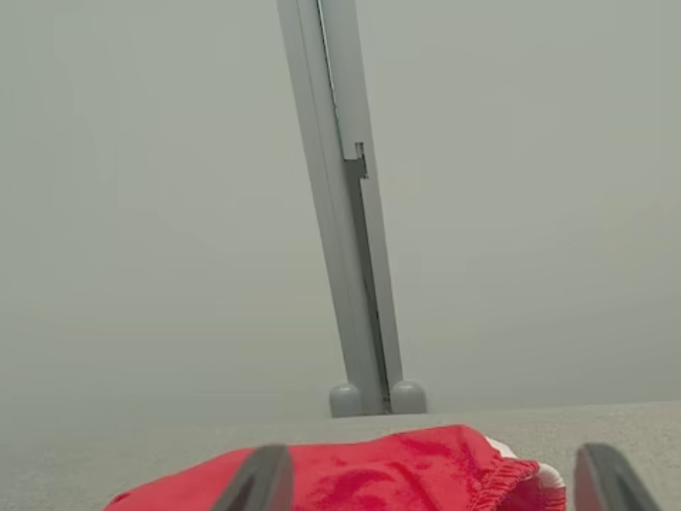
Question: Depth reading at the point at (20, 467)?
Answer: 473 millimetres

Question: How far off is the point at (383, 252) from whoever took this picture?
Answer: 748 millimetres

Question: Of the point at (468, 13) and the point at (73, 338), which one is farther from the camera?
Answer: The point at (73, 338)

